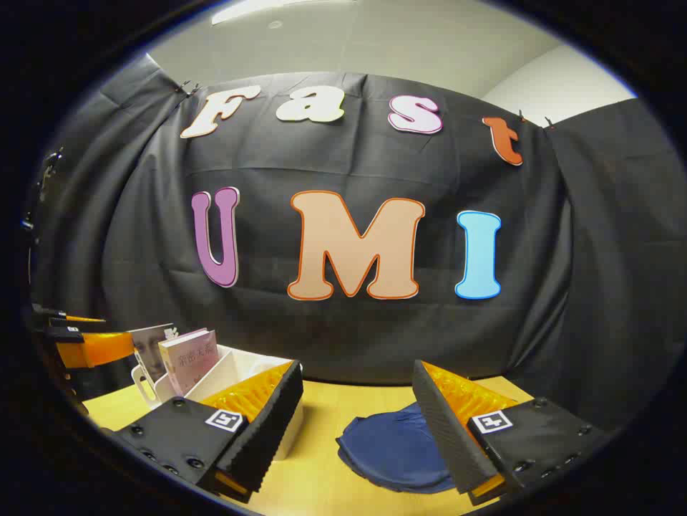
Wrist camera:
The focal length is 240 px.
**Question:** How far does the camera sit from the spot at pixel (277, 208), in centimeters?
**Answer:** Maybe 60 centimeters.

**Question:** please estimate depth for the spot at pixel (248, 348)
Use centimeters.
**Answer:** It's 63 centimeters away.

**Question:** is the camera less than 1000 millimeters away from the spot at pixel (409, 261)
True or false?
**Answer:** true

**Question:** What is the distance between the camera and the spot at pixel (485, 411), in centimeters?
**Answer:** I'd say 6 centimeters.

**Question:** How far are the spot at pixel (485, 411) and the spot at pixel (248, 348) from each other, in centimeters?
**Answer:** Just about 72 centimeters.

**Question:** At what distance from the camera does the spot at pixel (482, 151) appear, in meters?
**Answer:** 0.62 meters.

